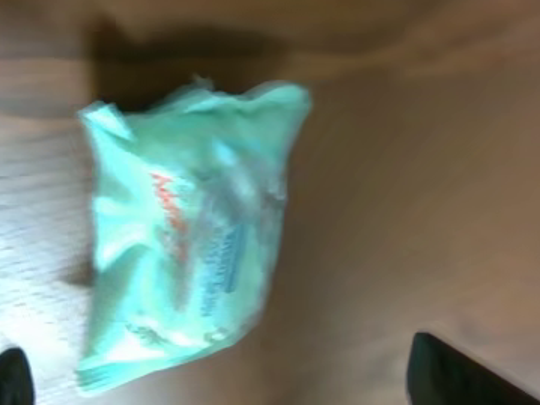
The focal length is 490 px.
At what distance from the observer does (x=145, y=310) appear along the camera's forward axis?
18.1 cm

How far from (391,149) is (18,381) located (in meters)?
0.208

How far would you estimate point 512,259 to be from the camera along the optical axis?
0.356 m

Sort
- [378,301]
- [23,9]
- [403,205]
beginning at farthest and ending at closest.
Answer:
[378,301]
[403,205]
[23,9]

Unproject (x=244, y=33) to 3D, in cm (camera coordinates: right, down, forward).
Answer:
(-1.0, -6.5, 18.9)

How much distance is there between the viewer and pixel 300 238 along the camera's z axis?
0.248 metres

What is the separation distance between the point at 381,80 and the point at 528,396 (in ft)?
0.594

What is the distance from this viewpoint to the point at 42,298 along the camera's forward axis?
191mm

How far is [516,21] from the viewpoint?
26.0 centimetres

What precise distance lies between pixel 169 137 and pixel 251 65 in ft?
0.185

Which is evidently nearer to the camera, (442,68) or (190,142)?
(190,142)

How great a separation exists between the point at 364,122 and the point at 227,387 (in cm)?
15.8

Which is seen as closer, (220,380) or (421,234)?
(220,380)

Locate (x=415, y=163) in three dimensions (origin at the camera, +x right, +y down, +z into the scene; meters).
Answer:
(0.075, -0.020, 0.267)

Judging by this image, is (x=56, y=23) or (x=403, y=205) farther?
(x=403, y=205)

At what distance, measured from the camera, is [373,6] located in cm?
21.3

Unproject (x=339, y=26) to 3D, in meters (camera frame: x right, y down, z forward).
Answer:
(0.028, -0.073, 0.209)

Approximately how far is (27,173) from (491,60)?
229 mm

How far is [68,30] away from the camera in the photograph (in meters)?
0.156

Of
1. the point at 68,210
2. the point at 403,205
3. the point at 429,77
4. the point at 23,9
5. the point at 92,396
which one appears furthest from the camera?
the point at 403,205

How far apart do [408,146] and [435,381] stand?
0.186m

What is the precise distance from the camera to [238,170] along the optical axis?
6.69 inches

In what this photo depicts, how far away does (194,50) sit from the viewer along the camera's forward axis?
0.181m
